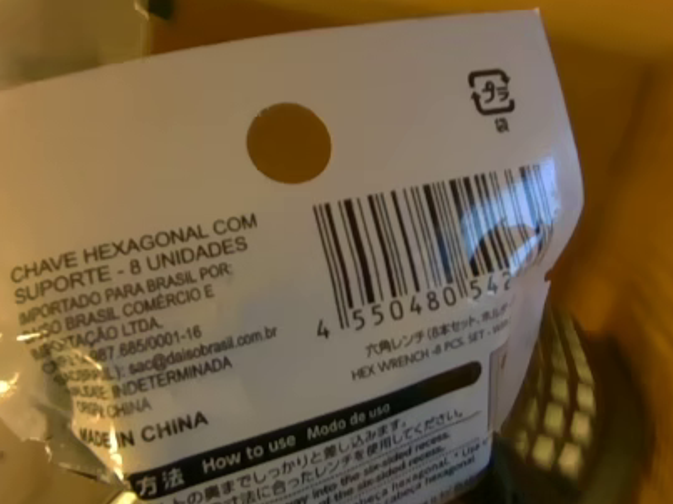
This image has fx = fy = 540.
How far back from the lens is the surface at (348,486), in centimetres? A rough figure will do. Approximately 7 centimetres.
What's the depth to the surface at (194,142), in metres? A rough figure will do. Roughly 0.06 metres.
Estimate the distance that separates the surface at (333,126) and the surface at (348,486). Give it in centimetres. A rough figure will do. I'd say 5 centimetres.
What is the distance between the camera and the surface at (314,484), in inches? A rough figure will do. I'd estimate 3 inches.
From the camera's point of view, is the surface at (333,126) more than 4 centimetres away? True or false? True
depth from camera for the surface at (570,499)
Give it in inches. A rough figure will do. About 17 inches.
